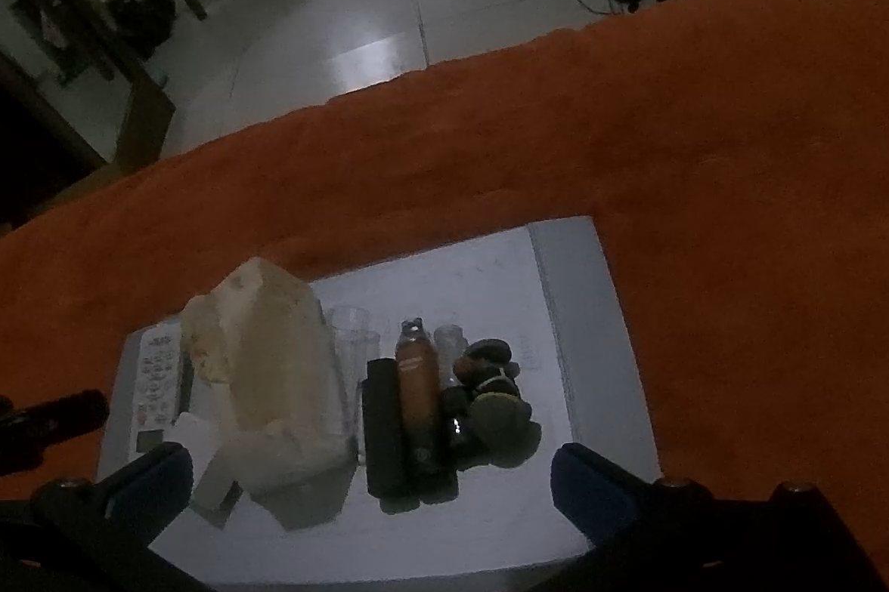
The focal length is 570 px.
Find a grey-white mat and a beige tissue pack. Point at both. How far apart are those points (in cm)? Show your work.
Grey-white mat: pixel (571, 291), depth ≈ 36.5 cm
Beige tissue pack: pixel (276, 382), depth ≈ 34.2 cm
Gap in the image plane ≈ 20.1 cm
Depth gap = 36.5 − 34.2 = 2.3 cm
Total distance = √(gap in the image plane² + depth gap²) = √(20.1² + 2.3²) = 20.2 cm
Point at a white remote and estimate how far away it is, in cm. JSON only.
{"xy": [156, 378], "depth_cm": 47.0}
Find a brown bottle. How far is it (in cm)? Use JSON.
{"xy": [419, 393], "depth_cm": 34.9}
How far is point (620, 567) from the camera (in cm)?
6.5
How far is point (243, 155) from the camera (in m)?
0.564
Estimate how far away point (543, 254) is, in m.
0.387
